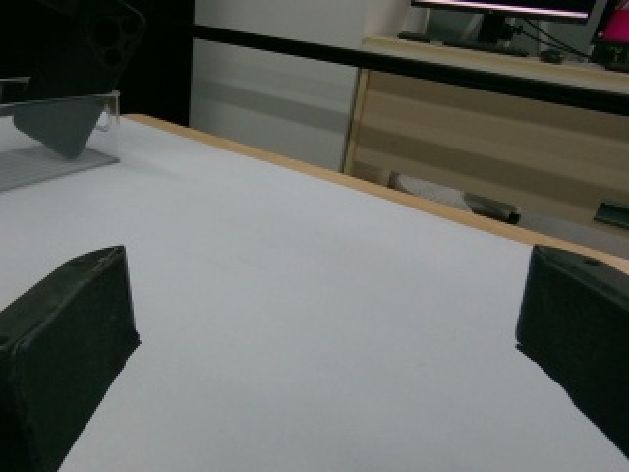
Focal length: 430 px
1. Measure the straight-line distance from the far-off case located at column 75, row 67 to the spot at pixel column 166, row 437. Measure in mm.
approx. 403 mm
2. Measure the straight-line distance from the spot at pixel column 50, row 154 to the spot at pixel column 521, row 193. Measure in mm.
approx. 1353 mm
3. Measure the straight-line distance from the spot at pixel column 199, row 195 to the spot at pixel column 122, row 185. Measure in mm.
approx. 76 mm
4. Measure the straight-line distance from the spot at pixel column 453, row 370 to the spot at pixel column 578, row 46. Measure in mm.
approx. 1844 mm
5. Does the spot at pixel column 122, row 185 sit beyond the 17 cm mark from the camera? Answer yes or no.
yes
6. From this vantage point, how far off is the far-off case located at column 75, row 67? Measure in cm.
approx. 42.5 cm
